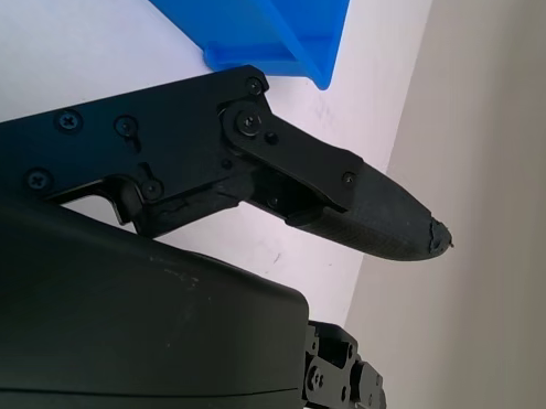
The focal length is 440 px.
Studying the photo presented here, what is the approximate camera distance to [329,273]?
46.5 cm

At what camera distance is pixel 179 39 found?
255 mm

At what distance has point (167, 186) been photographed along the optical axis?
0.078m

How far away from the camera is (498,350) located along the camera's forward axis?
18.61 inches

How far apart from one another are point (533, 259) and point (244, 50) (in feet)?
1.383

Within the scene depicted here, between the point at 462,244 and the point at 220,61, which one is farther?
the point at 462,244

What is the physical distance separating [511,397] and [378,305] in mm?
163

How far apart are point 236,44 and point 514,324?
42.7cm

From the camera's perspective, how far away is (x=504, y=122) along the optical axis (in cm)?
56.5

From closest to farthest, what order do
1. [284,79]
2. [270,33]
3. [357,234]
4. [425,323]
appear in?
[357,234] < [270,33] < [284,79] < [425,323]

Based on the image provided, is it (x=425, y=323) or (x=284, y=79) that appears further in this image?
(x=425, y=323)

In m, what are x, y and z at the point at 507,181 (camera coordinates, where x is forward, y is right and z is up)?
(0.534, 0.294, 0.029)

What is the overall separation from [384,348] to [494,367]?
118 mm

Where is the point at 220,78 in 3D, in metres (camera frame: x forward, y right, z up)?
(0.086, -0.011, 0.025)

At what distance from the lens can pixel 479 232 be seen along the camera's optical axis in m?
0.525

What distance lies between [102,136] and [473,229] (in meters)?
0.534

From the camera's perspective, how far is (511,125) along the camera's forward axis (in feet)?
1.838

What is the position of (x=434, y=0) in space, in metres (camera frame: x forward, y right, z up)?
(0.687, 0.264, 0.334)

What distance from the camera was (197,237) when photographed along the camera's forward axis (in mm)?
286

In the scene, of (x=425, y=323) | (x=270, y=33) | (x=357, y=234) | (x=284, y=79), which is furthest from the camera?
(x=425, y=323)

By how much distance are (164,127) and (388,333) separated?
1.632 ft

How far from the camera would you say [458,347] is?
48.9cm
